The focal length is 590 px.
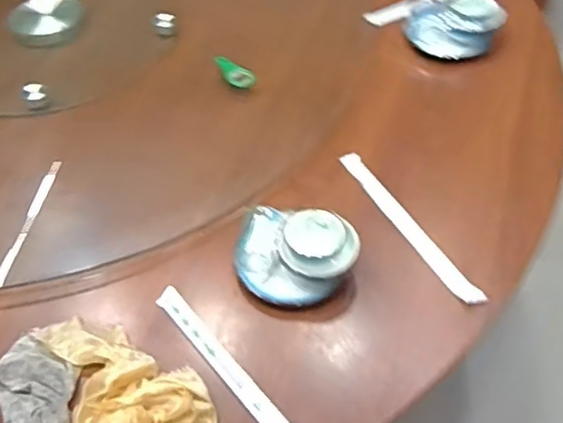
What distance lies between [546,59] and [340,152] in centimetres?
45.5

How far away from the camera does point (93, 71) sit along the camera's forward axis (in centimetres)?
111.5

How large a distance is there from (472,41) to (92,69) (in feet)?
2.35

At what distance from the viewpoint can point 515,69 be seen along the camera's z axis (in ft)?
3.60

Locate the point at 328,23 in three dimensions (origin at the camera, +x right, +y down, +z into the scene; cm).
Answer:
(9.6, -39.1, 123.3)

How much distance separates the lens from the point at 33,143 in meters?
1.00

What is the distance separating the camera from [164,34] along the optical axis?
119.7 cm

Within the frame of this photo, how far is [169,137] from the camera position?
101.6cm

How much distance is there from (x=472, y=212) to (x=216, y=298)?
396mm

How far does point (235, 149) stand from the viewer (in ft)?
3.23

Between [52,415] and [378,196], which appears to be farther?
[378,196]

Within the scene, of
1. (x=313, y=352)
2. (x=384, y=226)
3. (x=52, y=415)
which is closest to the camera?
(x=52, y=415)

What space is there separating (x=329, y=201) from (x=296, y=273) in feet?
0.53

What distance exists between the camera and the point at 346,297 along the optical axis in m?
0.80

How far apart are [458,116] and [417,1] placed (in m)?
0.30

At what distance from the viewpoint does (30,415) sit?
68.7 cm

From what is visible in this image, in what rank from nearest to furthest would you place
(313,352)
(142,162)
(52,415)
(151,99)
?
(52,415), (313,352), (142,162), (151,99)

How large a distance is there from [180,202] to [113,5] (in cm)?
58.7

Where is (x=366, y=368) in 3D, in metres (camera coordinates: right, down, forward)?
(0.103, 0.191, 0.727)

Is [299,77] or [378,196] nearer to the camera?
[378,196]

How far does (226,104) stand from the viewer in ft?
3.51

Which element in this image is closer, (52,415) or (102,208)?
(52,415)

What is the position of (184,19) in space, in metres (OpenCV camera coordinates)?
(-0.205, -0.401, 1.223)
